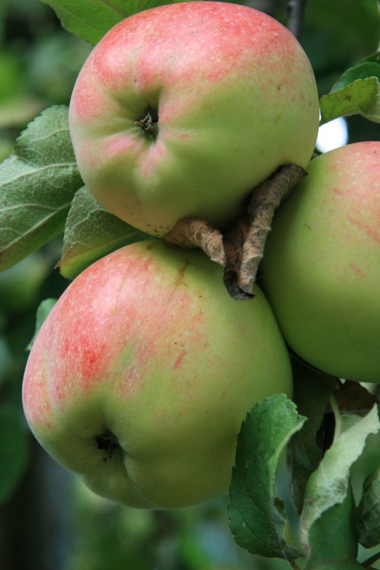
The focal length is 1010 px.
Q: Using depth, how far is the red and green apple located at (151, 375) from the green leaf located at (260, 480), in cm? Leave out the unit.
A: 4.2
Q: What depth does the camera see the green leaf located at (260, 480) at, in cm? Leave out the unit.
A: 28.0
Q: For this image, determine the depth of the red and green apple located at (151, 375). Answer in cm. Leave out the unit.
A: 27.9
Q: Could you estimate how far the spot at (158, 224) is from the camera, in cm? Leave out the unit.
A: 29.1
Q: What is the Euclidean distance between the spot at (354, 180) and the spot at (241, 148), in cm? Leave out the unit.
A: 3.8
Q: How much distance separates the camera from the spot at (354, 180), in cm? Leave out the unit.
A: 29.1
